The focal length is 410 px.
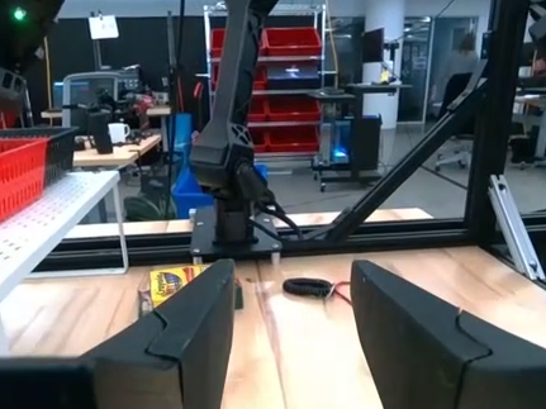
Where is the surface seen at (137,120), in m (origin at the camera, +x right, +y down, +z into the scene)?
(-0.758, -0.467, 2.269)

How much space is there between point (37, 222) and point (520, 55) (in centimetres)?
58.8

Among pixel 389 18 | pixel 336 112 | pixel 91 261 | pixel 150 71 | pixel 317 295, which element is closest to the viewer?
pixel 317 295

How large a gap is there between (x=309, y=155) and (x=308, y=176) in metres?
0.212

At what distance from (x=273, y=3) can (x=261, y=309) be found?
1.272ft

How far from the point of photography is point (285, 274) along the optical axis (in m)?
0.532

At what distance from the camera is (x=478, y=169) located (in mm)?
589

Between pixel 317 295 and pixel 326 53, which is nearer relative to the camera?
pixel 317 295

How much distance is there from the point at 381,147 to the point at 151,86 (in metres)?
2.226

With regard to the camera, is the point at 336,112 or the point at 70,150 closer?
the point at 70,150

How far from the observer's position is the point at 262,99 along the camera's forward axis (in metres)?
3.720

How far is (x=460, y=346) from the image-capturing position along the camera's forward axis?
62 millimetres

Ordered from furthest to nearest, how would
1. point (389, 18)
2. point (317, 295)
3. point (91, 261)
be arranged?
1. point (389, 18)
2. point (91, 261)
3. point (317, 295)

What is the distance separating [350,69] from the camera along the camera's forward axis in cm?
414.9

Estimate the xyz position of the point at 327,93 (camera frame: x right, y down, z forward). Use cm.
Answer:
(48.3, -99.5, 369.9)

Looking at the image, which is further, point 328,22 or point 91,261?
point 328,22

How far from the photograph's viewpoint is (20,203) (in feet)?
1.160

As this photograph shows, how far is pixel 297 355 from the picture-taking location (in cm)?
37.8

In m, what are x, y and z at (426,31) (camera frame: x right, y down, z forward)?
(1.600, -1.816, 4.355)

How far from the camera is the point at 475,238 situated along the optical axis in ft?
2.011

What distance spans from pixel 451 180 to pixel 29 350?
12.699 feet

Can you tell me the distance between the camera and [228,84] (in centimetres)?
53.0

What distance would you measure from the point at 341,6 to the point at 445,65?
1.238 m
